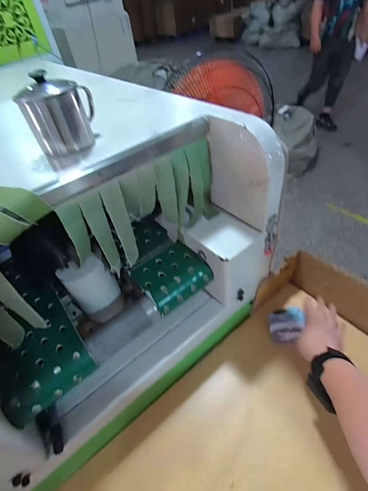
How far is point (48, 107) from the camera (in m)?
0.39
